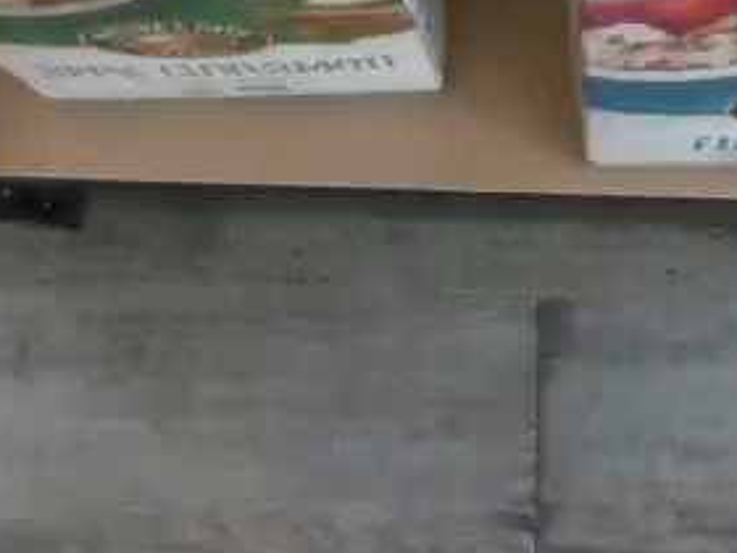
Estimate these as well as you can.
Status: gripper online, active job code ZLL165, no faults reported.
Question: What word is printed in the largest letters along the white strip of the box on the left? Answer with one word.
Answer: Cinnamon

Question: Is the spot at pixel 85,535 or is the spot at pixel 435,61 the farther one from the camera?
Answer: The spot at pixel 85,535.

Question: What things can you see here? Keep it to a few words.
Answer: Two boxes, a tan shelf, grey floor

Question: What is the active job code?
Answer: The active job code is ZLL165.

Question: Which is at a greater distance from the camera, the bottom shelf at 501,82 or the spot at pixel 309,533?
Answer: The spot at pixel 309,533.

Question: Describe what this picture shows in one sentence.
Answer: Two printed cardboard boxes sit on a tan surface above a grey, plank-style floor, seen slightly blurred.

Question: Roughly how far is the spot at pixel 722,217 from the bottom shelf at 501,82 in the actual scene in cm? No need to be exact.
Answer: 11 cm.

